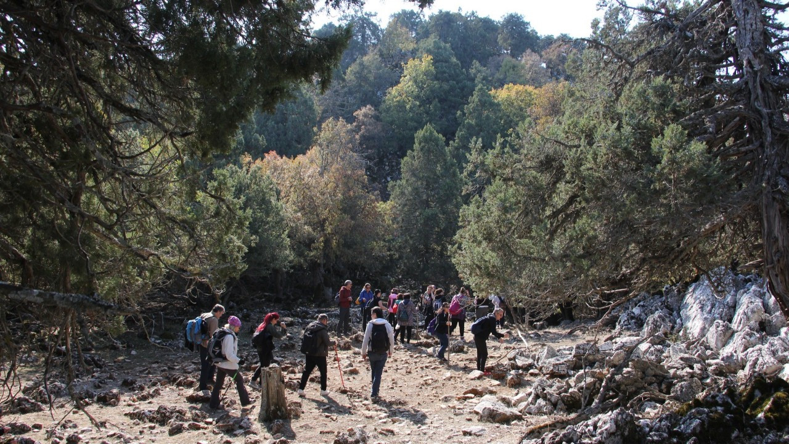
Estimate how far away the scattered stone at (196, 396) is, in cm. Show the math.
Endpoints: (185, 398), (210, 395)
Real size: about 40.1 cm
Size in pixels = sqrt((210 - 185)^2 + (398 - 395)^2) = 25 px
Focal length: about 610 px
Distance from the camera = focal length * real size / size in pixels = 610 * 40.1 / 25 = 978.4 cm
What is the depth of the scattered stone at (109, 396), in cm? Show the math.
Endpoints: (95, 397), (120, 397)
Real size: about 39.1 cm
Size in pixels = 120 - 95 = 25 px
Distance from the camera = focal length * real size / size in pixels = 610 * 39.1 / 25 = 954.0 cm
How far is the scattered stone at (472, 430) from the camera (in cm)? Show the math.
Endpoints: (461, 431), (485, 431)
Real size: about 33.3 cm
Size in pixels = 485 - 461 = 24 px
Distance from the camera = focal length * real size / size in pixels = 610 * 33.3 / 24 = 846.4 cm
